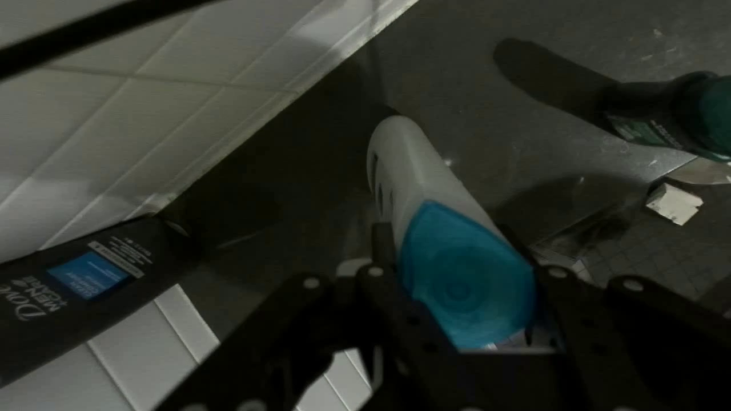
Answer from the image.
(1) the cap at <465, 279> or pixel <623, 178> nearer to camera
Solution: The cap at <465, 279>
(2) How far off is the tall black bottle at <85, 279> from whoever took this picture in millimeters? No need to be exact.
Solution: 323 millimeters
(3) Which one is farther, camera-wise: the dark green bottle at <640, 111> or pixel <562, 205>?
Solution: Pixel <562, 205>
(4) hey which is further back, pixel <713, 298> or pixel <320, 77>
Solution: Pixel <713, 298>
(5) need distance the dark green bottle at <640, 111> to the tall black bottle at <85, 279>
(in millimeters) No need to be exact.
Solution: 396 millimeters
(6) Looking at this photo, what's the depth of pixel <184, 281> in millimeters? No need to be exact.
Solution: 441 millimeters
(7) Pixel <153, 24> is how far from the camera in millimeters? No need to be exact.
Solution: 168 millimeters
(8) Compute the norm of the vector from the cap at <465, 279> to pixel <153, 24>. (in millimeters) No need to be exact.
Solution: 155 millimeters
